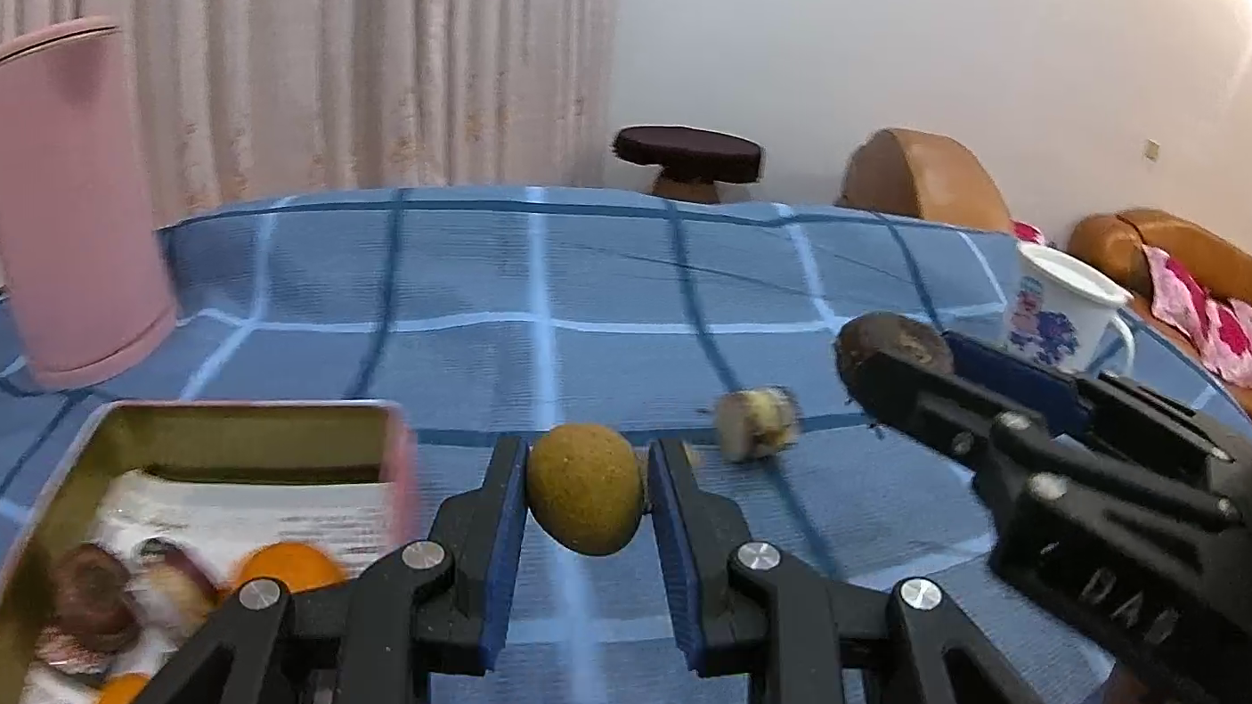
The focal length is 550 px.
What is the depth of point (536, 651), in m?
0.157
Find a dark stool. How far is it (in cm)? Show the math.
Position in the image: (694, 160)
Opposite edges: (614, 153), (759, 175)
Span in pixels = sqrt((759 - 614)**2 + (175 - 153)**2) = 147 px
Actual span ~ 57.6 cm
Depth = focal length * actual span / span in pixels = 550 * 57.6 / 147 = 215.5 cm
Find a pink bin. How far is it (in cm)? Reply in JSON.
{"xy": [115, 277], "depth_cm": 25.4}
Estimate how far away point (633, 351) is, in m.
0.327
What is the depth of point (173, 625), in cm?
11.2
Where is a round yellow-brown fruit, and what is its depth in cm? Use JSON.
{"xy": [585, 478], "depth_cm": 10.6}
